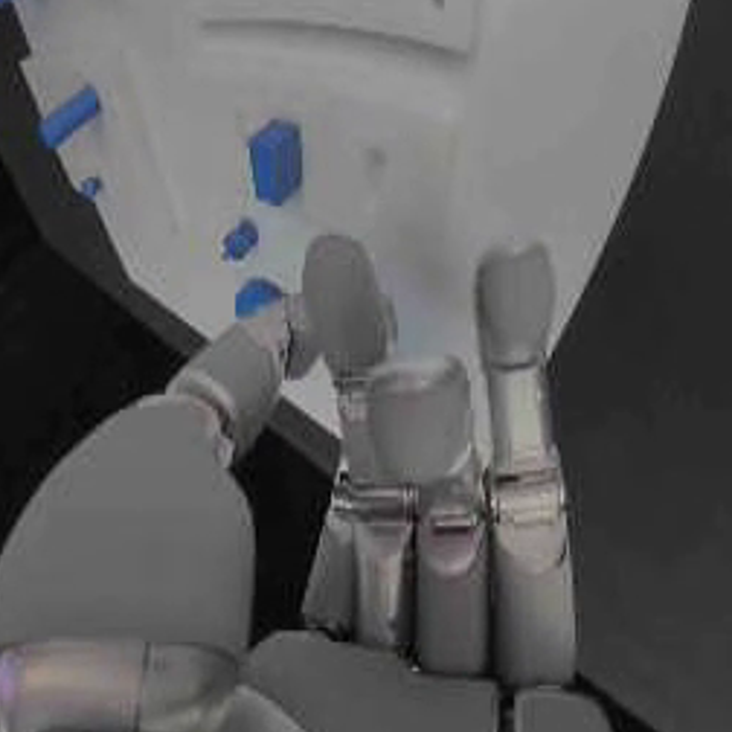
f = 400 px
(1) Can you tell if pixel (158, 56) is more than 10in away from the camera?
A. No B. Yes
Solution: A
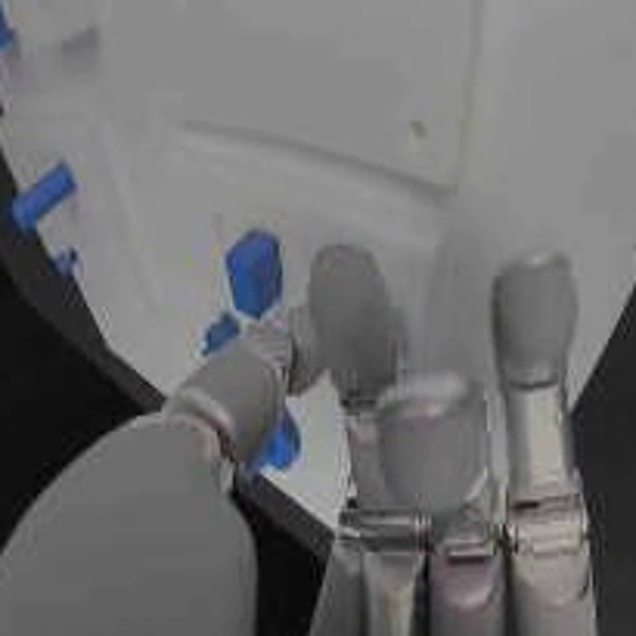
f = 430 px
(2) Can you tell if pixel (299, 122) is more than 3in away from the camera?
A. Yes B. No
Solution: A
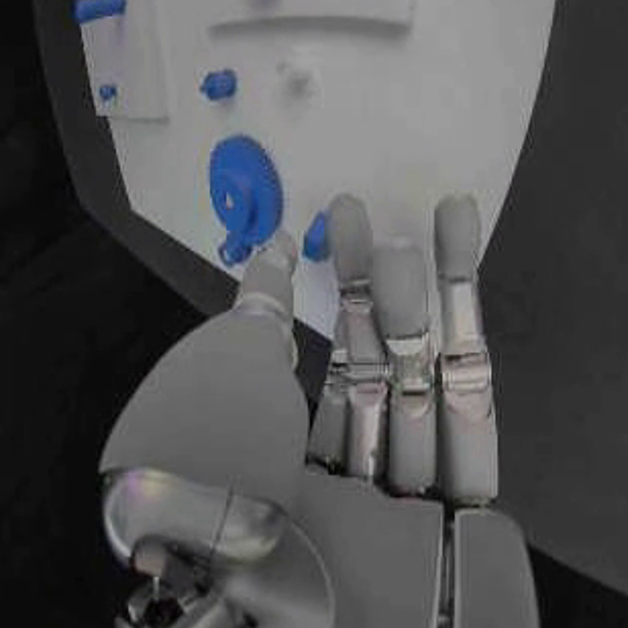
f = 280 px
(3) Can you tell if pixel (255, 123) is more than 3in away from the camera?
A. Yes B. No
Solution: A
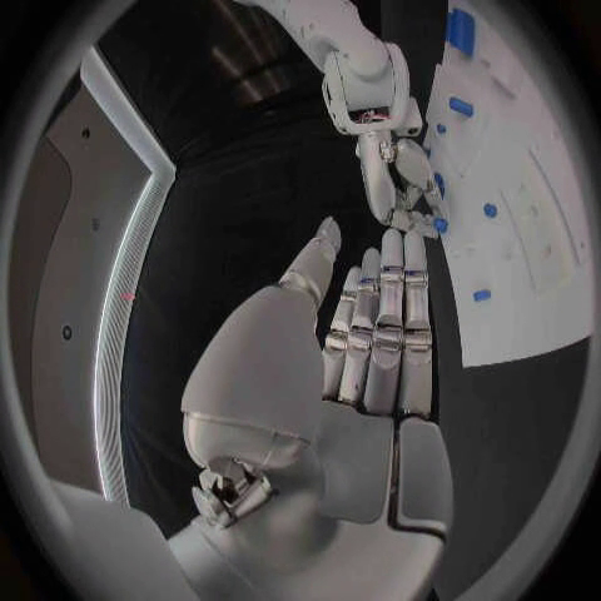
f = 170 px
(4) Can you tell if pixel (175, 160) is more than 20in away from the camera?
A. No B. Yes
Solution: B
